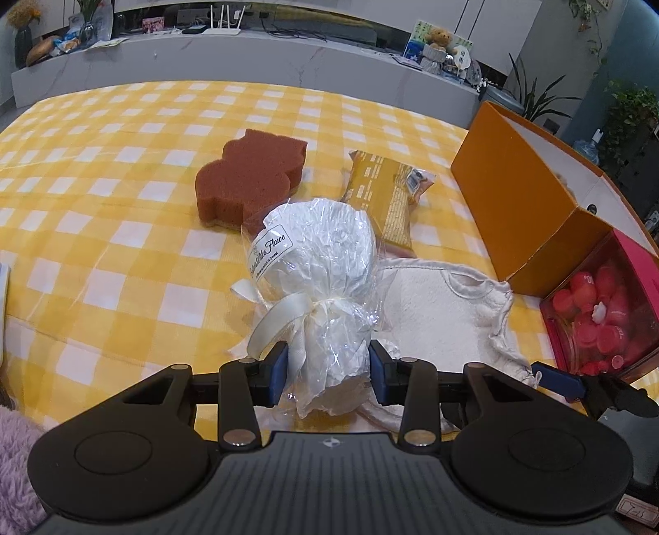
What depth does the camera see the yellow packet at pixel x=385, y=198 at (cm)? Leave out the unit. 23.8
Which of these two is further from the camera: the spot at x=356, y=346, the brown sponge at pixel x=251, y=181? brown sponge at pixel x=251, y=181
Would you say the spot at x=242, y=29 is behind the yellow checked tablecloth at pixel x=124, y=173, depth-wise, from the camera's view? True or false? True
So how far away from us is the spot at x=523, y=154 in this picture (cm)? Leave out the unit. 24.2
Tell me how far into the scene the spot at x=582, y=168 sits, measured from the camera. (in cm) Leave out the unit. 35.5
